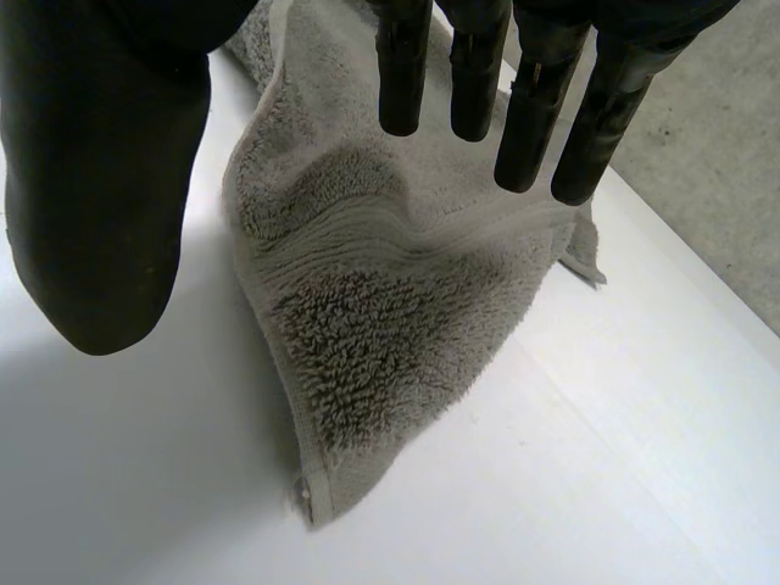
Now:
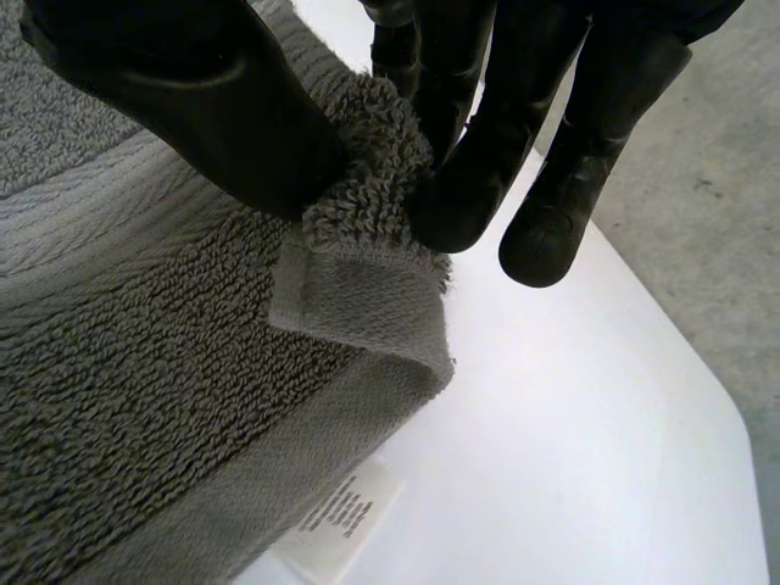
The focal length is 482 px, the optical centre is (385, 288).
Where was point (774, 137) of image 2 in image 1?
out of view
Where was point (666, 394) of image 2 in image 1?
out of view
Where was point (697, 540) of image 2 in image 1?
out of view
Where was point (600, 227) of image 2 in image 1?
[713, 268]
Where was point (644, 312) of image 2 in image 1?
[766, 338]
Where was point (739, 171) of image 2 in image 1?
out of view
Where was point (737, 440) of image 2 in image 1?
out of view
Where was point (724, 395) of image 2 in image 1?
out of view
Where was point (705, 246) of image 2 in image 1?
out of view
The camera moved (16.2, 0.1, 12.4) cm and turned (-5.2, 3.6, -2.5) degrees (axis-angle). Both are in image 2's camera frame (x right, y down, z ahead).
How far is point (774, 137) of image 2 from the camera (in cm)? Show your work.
In image 1: out of view, so can't triangulate
Depth by eye ≈ 44.1 cm
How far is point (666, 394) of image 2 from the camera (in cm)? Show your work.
In image 1: out of view, so can't triangulate
Depth by eye ≈ 40.3 cm
